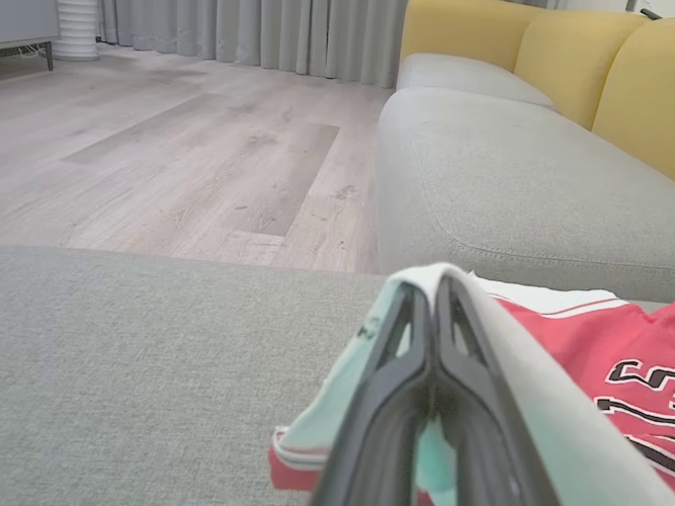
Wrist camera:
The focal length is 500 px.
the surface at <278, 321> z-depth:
33 cm
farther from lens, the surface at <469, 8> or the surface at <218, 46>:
The surface at <218, 46>
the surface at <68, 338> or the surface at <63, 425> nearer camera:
The surface at <63, 425>
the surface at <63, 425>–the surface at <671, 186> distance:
92 cm
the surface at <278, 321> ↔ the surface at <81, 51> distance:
311 cm
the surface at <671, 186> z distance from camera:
79 cm
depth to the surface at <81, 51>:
291 cm
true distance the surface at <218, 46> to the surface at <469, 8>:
179 cm
